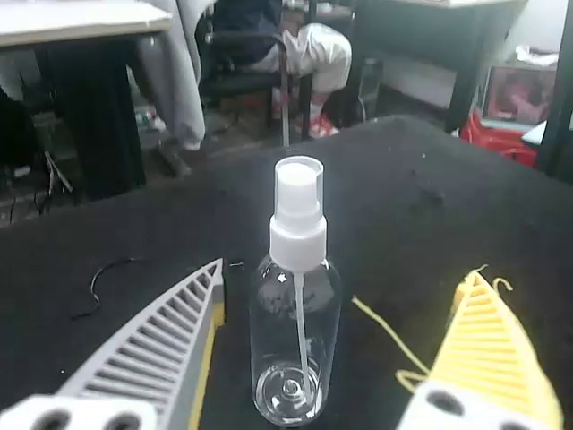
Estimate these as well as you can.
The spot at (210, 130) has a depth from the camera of 2.42 meters.
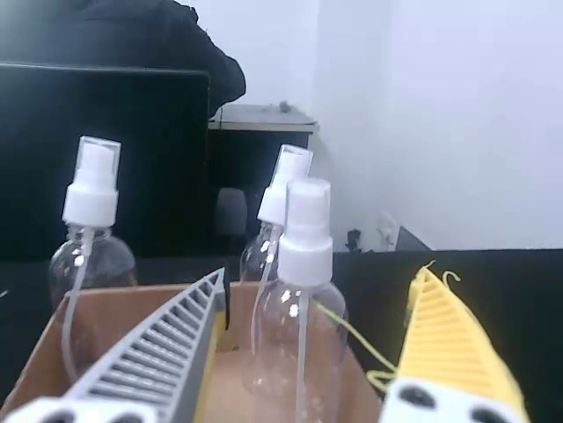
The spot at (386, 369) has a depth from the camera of 0.29 meters.
